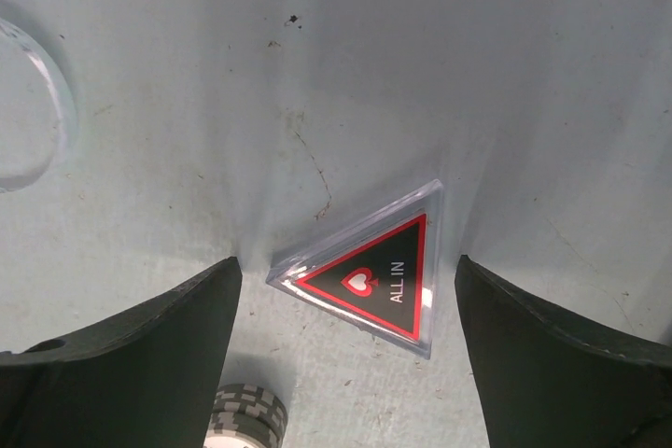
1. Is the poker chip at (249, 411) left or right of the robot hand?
left
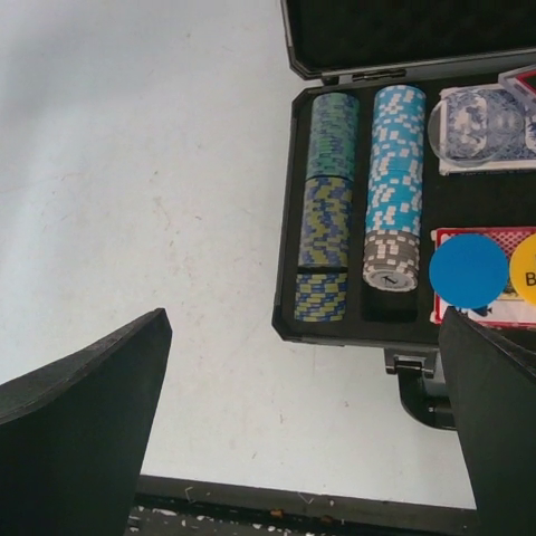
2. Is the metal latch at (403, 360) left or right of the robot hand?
right
